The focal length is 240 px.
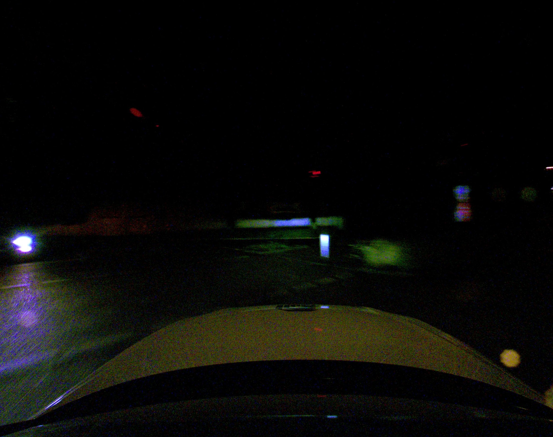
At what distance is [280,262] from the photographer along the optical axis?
778cm

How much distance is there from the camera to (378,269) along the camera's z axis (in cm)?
599

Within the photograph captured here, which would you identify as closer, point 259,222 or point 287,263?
point 287,263

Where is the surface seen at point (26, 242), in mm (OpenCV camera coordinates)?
(-8551, 814, 9074)

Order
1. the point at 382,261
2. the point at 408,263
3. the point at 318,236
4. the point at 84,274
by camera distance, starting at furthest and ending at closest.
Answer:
the point at 318,236, the point at 84,274, the point at 382,261, the point at 408,263

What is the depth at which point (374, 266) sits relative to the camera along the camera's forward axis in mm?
6307

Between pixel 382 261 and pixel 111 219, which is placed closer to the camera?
pixel 382 261

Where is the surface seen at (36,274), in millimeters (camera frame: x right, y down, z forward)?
(-6464, 1503, 7146)

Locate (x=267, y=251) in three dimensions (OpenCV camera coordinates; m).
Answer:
(-0.27, 1.24, 9.55)

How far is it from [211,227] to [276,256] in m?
19.8

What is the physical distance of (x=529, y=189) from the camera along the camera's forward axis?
2986 cm

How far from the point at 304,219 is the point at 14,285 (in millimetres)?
23338

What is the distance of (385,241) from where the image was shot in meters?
7.18

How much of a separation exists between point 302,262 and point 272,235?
8144 mm

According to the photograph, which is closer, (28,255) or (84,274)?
(84,274)

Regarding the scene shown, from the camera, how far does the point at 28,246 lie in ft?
29.1

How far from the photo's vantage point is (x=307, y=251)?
9826 mm

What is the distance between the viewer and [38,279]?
261 inches

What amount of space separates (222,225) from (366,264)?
73.8ft

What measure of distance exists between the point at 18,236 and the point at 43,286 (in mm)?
5040

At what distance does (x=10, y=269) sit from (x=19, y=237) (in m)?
1.46

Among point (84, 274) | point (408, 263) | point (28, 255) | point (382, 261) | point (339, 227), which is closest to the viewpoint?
point (408, 263)

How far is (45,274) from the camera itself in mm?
7125
